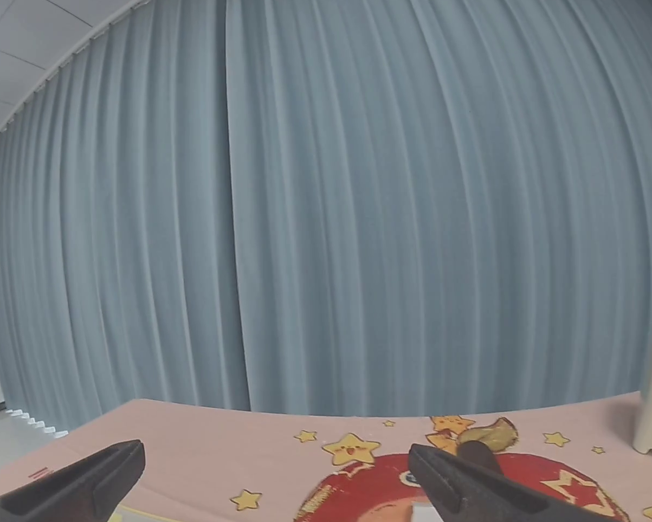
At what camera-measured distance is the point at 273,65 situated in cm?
100.2

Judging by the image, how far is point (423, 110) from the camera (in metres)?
0.929

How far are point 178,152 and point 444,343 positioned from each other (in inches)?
49.58

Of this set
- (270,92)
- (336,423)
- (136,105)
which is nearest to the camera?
(336,423)

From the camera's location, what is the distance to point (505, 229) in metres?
0.877

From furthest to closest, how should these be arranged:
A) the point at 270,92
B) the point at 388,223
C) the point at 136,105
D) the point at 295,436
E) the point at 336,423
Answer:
the point at 136,105 > the point at 270,92 > the point at 388,223 > the point at 336,423 > the point at 295,436

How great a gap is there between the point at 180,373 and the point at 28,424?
2.027 meters

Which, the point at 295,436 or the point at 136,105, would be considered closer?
the point at 295,436

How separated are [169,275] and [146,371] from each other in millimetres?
512

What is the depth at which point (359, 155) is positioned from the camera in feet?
3.151

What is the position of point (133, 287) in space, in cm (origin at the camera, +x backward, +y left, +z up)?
(-114.3, 90.9, -9.9)

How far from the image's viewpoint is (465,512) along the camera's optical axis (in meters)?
0.058

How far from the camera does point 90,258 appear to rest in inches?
46.50

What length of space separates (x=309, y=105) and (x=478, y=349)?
1.041m

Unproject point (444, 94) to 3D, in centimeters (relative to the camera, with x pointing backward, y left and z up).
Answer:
(-90.6, -41.8, 58.1)

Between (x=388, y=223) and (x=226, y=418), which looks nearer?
(x=226, y=418)

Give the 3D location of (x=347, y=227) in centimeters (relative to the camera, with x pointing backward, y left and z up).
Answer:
(-95.5, -7.3, 11.1)

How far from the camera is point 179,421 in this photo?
42.7 cm

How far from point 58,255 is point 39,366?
3.114ft

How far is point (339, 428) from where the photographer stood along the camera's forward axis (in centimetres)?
41.2

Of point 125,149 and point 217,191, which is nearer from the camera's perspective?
point 217,191

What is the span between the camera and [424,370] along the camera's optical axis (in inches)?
34.94

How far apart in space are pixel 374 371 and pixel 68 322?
172.1 centimetres
